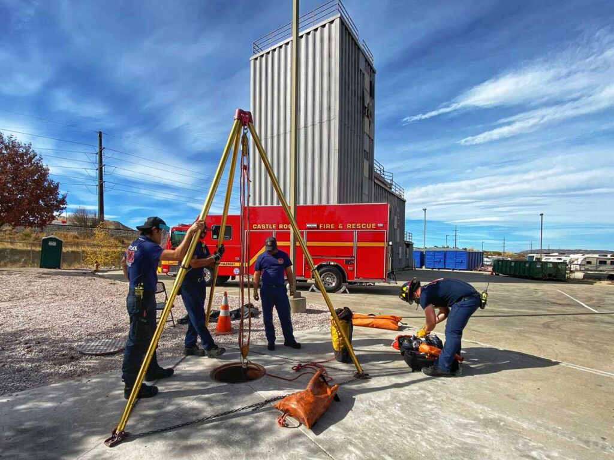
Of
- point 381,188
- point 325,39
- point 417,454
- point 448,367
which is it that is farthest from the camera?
point 381,188

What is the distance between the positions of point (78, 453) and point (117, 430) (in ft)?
0.85

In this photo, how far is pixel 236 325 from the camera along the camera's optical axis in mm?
6301

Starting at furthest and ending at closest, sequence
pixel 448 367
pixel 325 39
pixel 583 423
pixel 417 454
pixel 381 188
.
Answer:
pixel 381 188 → pixel 325 39 → pixel 448 367 → pixel 583 423 → pixel 417 454

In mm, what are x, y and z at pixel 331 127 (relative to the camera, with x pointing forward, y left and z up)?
(16125, -1176, 4951)

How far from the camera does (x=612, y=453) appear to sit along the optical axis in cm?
258

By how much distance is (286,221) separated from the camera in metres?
12.2

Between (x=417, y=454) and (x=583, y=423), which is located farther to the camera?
(x=583, y=423)

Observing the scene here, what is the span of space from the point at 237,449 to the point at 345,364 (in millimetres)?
2148

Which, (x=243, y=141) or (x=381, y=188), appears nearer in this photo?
(x=243, y=141)

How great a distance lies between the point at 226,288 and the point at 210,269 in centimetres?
108

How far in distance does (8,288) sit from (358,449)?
11.3 m

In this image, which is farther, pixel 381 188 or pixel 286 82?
pixel 381 188

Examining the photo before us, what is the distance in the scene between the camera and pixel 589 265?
29641 millimetres

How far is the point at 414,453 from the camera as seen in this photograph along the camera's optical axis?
2.50 metres

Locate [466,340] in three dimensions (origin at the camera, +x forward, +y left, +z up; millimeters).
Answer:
(5848, -2807, -1943)

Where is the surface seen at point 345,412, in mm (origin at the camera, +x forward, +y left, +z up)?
(3057, -350, -1676)

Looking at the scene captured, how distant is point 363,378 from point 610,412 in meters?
2.41

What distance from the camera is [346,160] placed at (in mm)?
16875

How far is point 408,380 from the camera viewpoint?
3.90 metres

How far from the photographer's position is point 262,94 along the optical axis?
17.7 metres

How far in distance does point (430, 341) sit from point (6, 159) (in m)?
18.0

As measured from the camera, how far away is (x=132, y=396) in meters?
2.69
